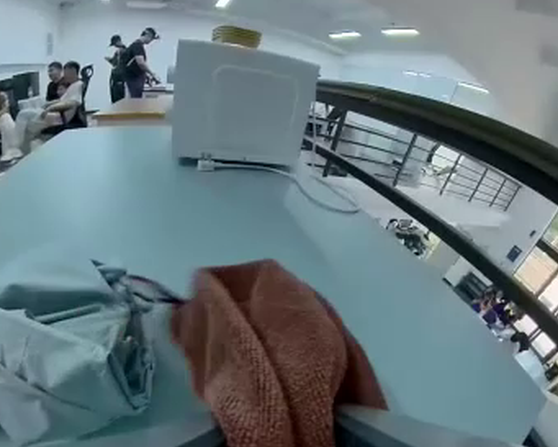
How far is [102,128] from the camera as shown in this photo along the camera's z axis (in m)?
0.84

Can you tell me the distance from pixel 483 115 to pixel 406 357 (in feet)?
1.51

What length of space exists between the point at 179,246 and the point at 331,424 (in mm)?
277

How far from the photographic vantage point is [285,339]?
90mm

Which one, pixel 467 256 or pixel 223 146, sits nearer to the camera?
pixel 467 256

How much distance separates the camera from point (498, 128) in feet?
1.14

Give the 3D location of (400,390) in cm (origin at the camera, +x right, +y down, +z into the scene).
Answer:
(10.9, 14.5, 17.2)

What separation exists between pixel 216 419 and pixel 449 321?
321 millimetres

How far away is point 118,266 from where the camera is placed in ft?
0.82

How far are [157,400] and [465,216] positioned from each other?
5.74 meters

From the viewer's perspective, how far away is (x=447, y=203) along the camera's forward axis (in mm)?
4313

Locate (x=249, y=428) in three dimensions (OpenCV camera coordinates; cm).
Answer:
(-1.1, 6.5, 6.3)

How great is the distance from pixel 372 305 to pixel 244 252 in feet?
0.56

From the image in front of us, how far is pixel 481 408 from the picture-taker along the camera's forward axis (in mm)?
156

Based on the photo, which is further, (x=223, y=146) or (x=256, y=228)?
(x=223, y=146)

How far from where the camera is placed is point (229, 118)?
53.7 cm

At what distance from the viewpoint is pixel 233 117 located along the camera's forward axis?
0.54m

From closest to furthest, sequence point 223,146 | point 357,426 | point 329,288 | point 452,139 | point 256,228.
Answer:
point 357,426 → point 329,288 → point 256,228 → point 452,139 → point 223,146

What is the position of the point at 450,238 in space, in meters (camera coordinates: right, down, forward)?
(0.356, 0.016, 0.453)

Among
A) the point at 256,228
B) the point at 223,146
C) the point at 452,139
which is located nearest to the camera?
the point at 256,228

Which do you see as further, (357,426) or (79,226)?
(79,226)

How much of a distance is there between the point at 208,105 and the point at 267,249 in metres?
0.36

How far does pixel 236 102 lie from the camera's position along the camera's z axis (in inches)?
20.56
